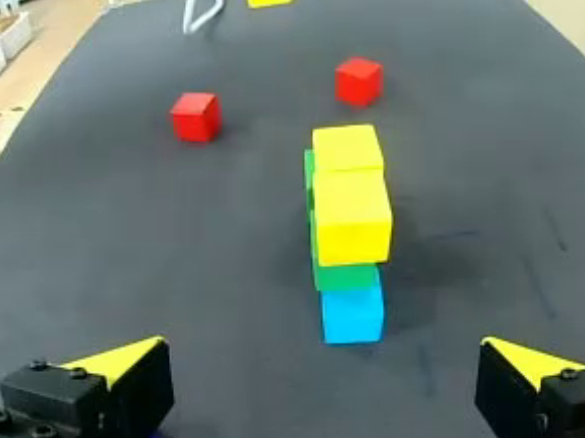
With fake shallow focus locked on the nearest part of the scene, which of the red cube at 360,79 or the yellow cube at 352,200 would look softer?
The red cube
Using the usual image convention with the origin at the top-left corner, which has a smaller row index: the red cube at 360,79 or the yellow cube at 352,200?
The red cube
